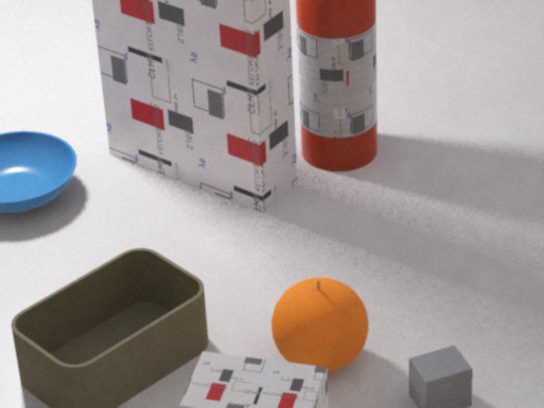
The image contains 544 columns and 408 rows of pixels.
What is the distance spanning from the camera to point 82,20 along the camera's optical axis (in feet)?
6.553

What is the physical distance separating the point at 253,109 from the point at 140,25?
0.137 metres

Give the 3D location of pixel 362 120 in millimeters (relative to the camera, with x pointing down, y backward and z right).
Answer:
(-81, -1702, 87)

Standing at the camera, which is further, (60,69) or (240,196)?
(60,69)

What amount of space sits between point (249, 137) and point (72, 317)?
0.816 ft

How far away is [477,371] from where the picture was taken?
1479 mm

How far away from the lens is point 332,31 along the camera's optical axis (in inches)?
64.46

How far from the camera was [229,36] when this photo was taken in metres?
1.584

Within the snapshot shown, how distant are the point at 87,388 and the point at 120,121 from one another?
38.6 centimetres

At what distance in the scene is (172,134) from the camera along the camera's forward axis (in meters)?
1.699

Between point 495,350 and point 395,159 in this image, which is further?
point 395,159

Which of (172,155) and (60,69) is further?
(60,69)

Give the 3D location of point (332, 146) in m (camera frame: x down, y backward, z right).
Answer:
(-0.056, -1.712, 0.059)

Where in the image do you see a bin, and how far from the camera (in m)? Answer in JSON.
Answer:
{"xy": [104, 323], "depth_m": 1.547}

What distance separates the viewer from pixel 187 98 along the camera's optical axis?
166.0cm

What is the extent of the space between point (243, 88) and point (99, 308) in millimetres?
243

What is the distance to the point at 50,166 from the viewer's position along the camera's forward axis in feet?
5.710

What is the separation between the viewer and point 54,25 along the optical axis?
1991mm
